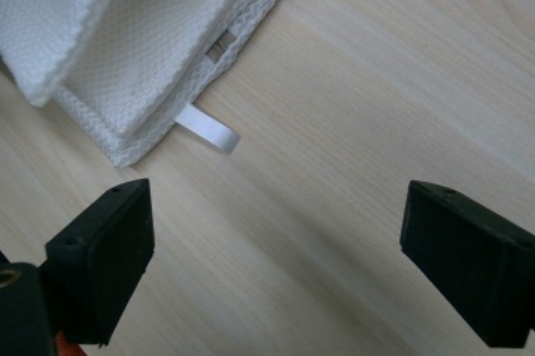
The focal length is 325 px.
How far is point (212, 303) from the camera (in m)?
0.149
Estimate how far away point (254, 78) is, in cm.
15.7
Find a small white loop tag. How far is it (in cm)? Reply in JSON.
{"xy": [207, 131], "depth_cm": 15.7}
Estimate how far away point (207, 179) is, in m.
0.156
